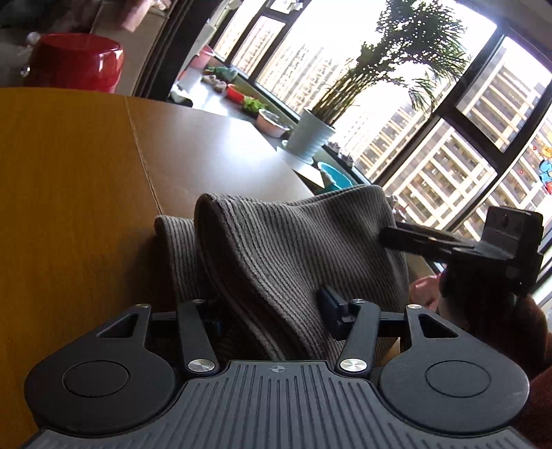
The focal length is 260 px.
Q1. What distance separates the spot at pixel (x=349, y=175) from the camera? I need it in metres.
A1. Looks like 2.13 m.

Q2. Need to know the nearer one: the spot at pixel (x=327, y=187) or the spot at pixel (x=144, y=149).
A2. The spot at pixel (x=144, y=149), I think.

Q3. How far off is the spot at pixel (x=414, y=98) from whoever took this picture? I need it in metres.
A3. Estimated at 1.67 m.

Q4. How far is the spot at pixel (x=450, y=207) from where the picture was taken? I need it in metres.
A4. Close to 1.69 m.

Q5. distance camera the spot at pixel (x=134, y=158)
I need it in metres.
A5. Around 0.23 m.

Q6. Depth to the spot at pixel (x=105, y=138), please. I need it in metres.
A6. I'd estimate 0.23 m.

